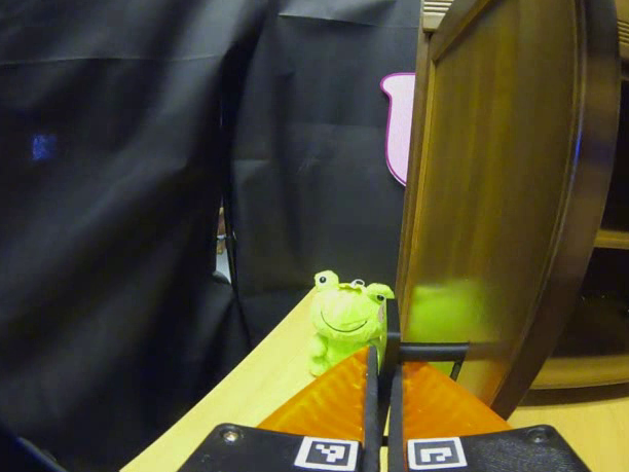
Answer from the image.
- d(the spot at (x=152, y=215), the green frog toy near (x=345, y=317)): 37.0 centimetres.
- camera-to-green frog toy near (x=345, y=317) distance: 49.3 centimetres.
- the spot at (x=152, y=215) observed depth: 51.7 centimetres.
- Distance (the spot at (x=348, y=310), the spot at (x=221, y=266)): 39.3 centimetres.
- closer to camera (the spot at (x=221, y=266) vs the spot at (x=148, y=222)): The spot at (x=148, y=222).
